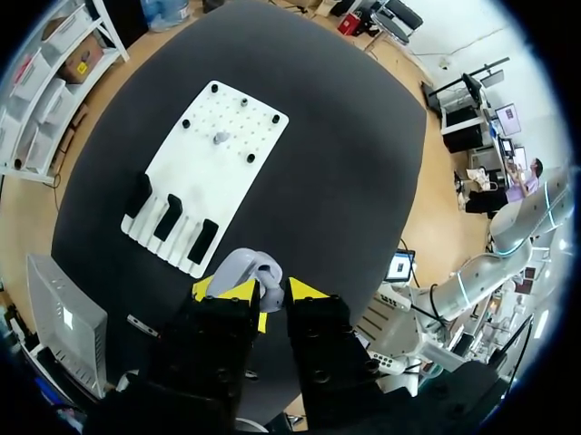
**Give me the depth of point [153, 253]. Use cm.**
roughly 25 cm

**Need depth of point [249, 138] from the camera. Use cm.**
roughly 28 cm

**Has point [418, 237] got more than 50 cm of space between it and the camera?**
yep

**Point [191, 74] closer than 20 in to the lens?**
yep

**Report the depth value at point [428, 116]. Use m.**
roughly 1.46 m

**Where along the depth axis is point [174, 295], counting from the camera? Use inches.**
roughly 10 in

